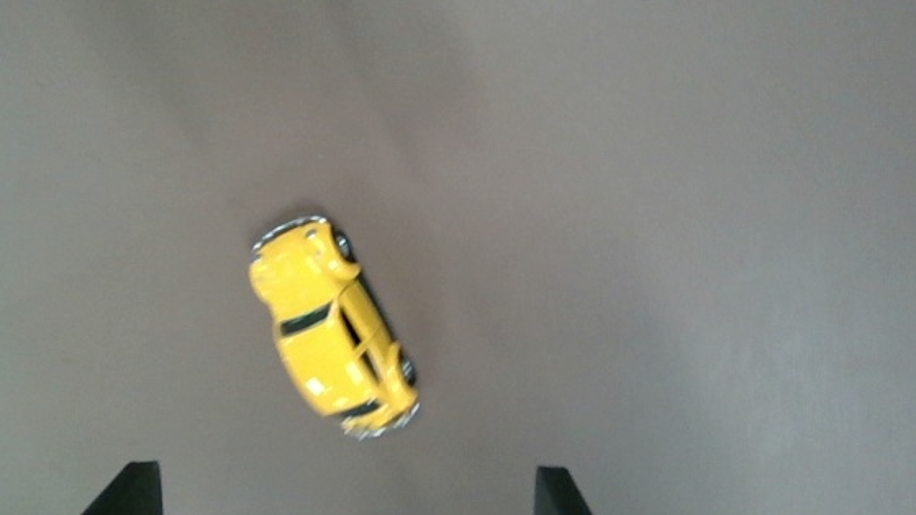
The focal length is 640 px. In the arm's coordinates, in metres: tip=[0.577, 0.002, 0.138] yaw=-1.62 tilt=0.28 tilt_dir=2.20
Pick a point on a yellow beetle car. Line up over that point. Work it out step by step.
Yellow beetle car: pixel (343, 353)
Going straight down, the gripper lands at: (437, 289)
Offset right in the picture ≈ -0.036 m
Offset up in the picture ≈ -0.020 m
Picture right, in the arm's axes = (cos(yaw), sin(yaw)) = (cos(-1.62), sin(-1.62)) = (-0.049, -0.999)
Picture up, in the arm's axes = (-sin(yaw), cos(yaw)) = (0.999, -0.049)
Move = offset right * picture right + offset up * picture up = -0.036 * (-0.049, -0.999) + (-0.020) * (0.999, -0.049) = (-0.018, 0.037) m
Goal = tip + move = (0.577, 0.002) + (-0.018, 0.037) = (0.559, 0.039) m
Length of the move = sqrt((-0.018)^2 + 0.037^2) = 0.041 m
Lined up before moving (within 0.02 m)? 0.041 >= 0.02, so no
